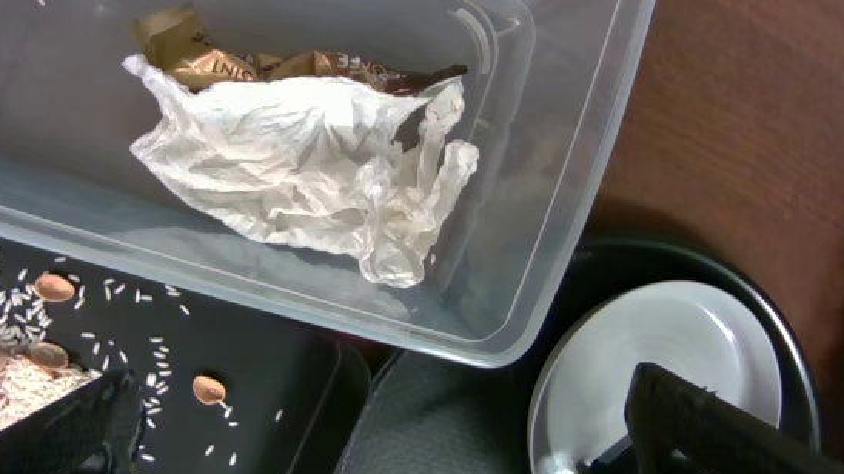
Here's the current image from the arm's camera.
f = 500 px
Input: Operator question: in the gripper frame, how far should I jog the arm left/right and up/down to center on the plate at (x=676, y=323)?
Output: 19.4 cm right, 14.0 cm down
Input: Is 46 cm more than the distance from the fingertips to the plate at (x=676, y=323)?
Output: yes
